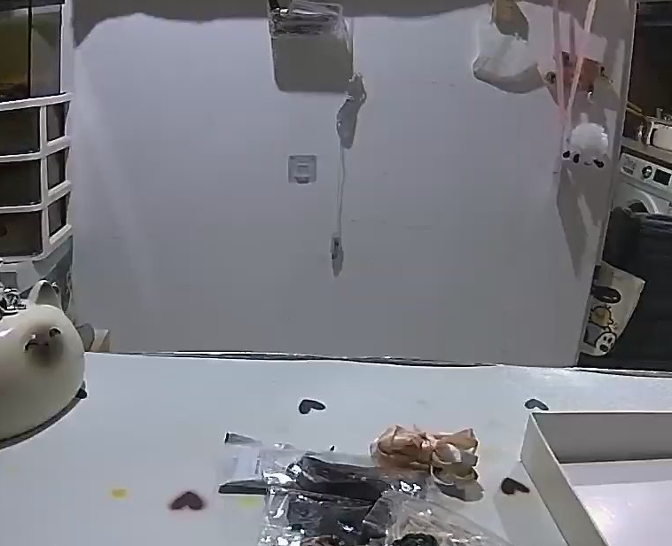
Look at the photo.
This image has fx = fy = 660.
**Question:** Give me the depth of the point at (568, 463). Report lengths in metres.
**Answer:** 0.614 m

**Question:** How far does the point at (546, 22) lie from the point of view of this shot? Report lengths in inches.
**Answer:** 49.4 in

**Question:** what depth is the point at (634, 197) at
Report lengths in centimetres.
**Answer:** 311.1 cm

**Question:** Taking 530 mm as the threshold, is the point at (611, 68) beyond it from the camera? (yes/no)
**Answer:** yes

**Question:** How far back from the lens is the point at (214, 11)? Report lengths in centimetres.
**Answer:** 121.5 cm

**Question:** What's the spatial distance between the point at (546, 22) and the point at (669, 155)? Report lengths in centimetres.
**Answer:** 192.3 cm

